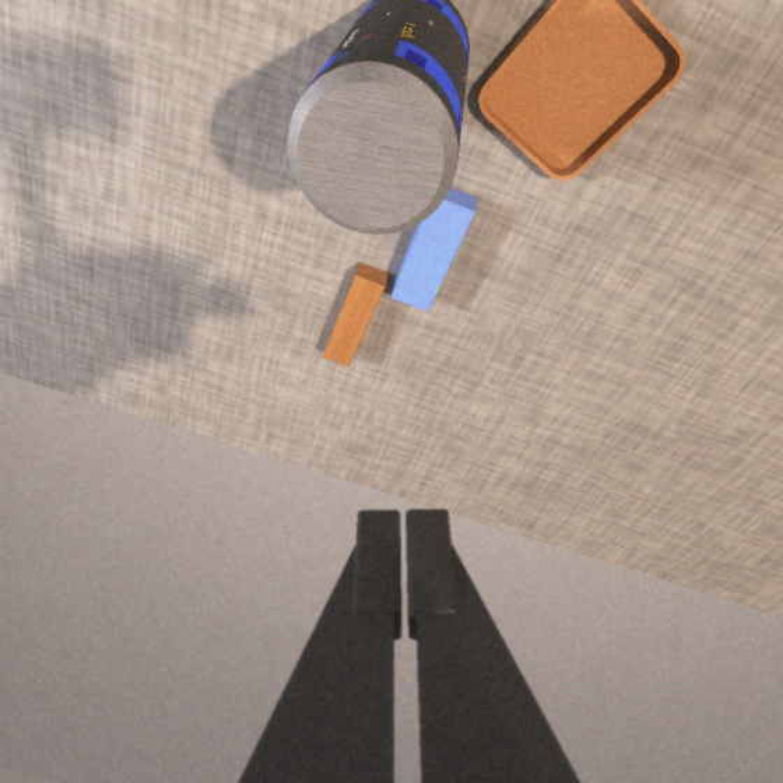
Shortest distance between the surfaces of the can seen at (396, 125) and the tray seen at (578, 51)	0.4 inches
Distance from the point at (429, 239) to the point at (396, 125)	5.9 inches
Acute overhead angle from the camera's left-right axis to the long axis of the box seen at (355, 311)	69°
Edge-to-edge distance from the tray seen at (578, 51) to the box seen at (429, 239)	1.4 inches
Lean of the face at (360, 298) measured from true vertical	90°
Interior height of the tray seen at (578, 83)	0.4 inches
